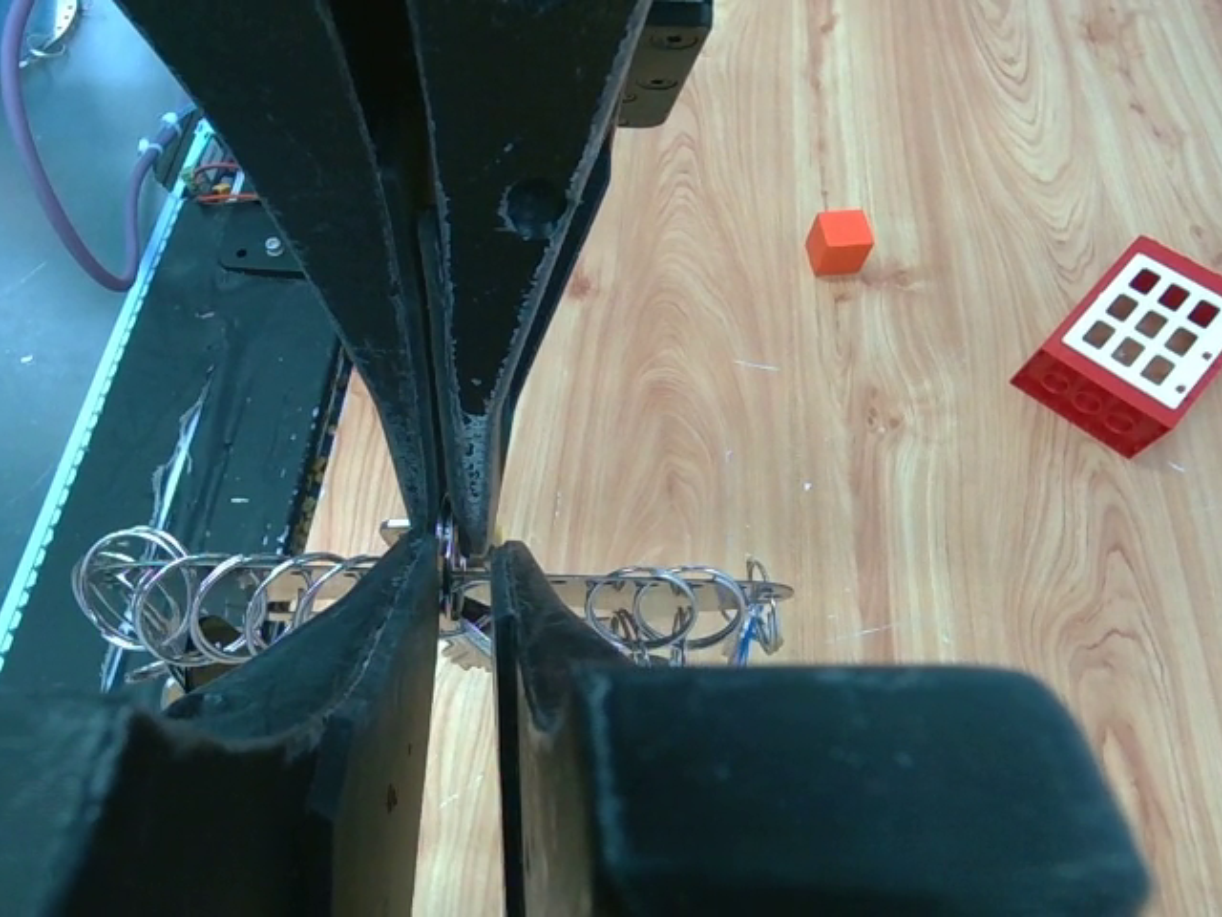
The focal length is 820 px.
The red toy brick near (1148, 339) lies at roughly 383 millimetres from the camera.
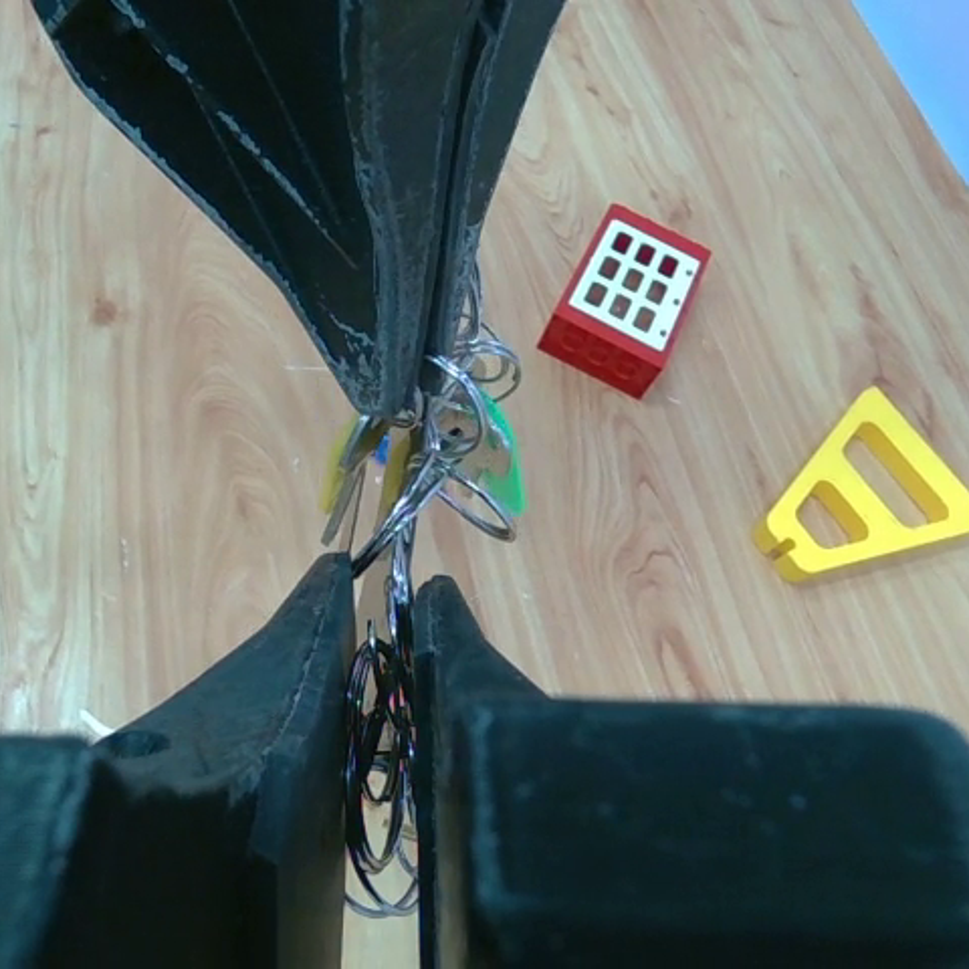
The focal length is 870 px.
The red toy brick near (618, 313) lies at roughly 457 millimetres from the camera.
